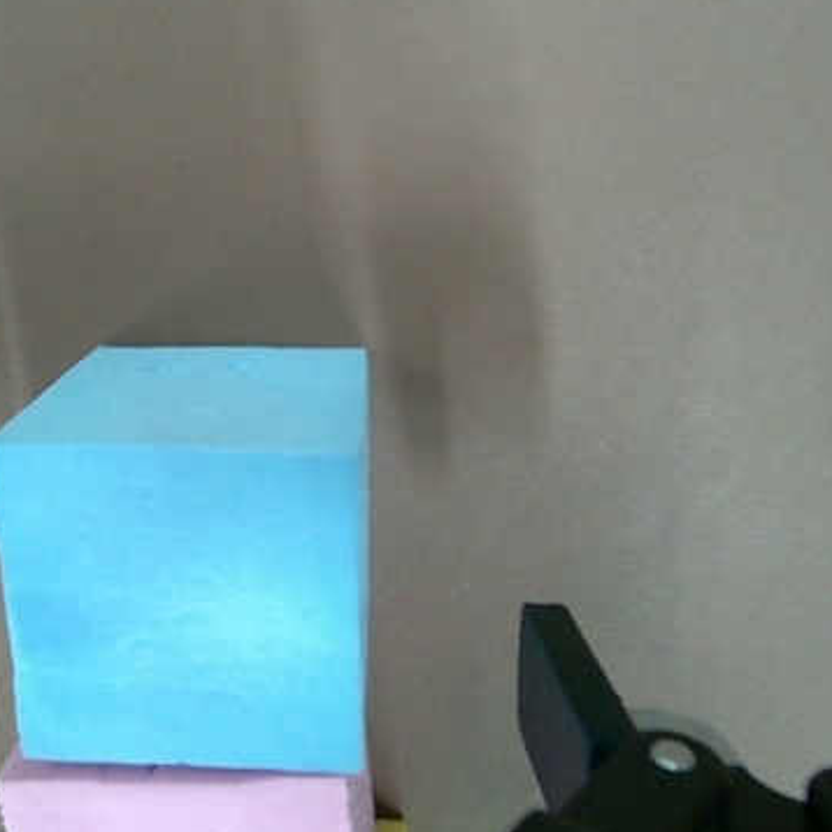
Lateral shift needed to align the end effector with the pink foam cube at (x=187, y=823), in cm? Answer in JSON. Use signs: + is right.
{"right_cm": -1.1}

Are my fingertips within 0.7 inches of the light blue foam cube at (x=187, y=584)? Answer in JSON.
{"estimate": false}

